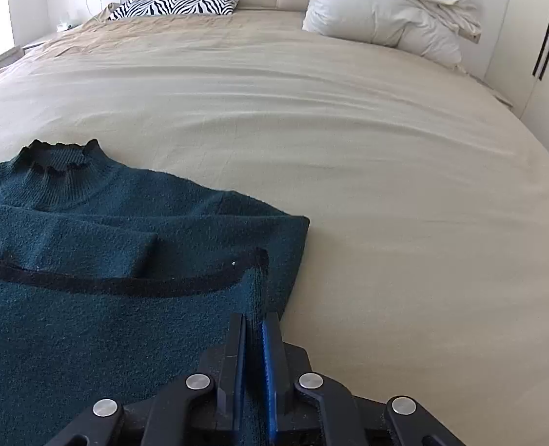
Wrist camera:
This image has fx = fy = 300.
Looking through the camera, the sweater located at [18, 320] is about 13.1 cm away.
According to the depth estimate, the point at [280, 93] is 42.0 cm from the camera.
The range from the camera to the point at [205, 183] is 26.4 cm.
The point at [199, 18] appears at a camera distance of 98.7 cm.
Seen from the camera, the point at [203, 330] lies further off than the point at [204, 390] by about 8.3 cm.
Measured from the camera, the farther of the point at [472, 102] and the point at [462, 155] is the point at [472, 102].
